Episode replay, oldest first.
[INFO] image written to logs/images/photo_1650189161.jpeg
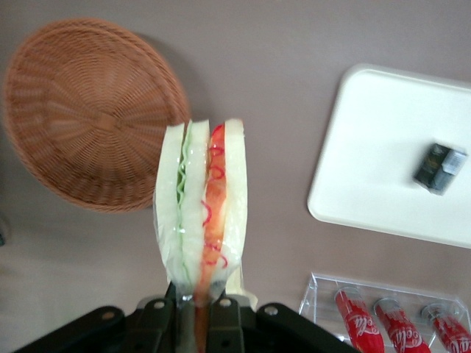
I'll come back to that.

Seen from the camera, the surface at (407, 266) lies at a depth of 56.4 cm.
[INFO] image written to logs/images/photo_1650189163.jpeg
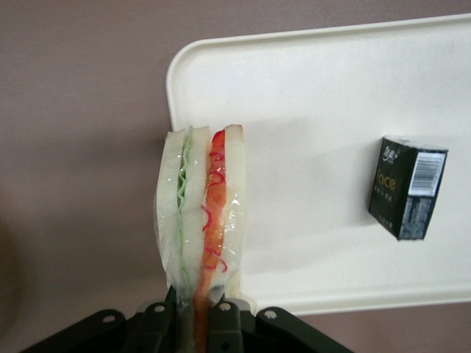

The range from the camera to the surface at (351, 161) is 26.3 cm.
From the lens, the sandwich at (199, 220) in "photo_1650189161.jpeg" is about 12.9 cm away.
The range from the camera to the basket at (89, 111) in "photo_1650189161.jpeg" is 46.4 cm.
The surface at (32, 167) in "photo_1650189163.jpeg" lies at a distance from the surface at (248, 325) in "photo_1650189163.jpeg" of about 25.8 cm.
